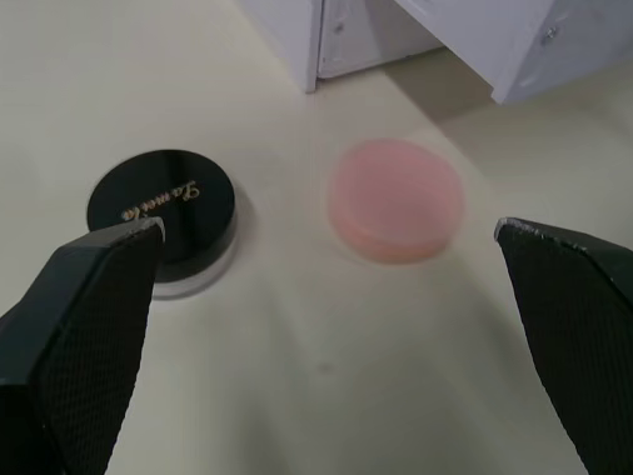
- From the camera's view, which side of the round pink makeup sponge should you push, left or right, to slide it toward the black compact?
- right
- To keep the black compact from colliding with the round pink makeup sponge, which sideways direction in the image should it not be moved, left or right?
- right
